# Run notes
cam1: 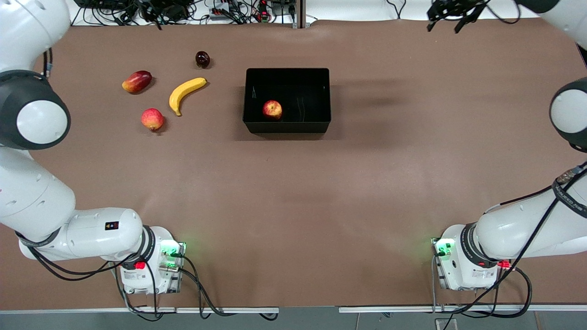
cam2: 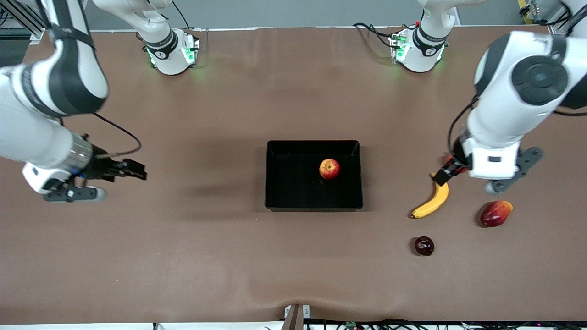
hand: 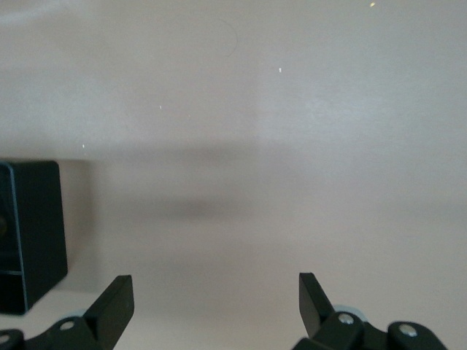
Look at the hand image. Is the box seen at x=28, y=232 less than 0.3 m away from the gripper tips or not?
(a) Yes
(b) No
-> (b) No
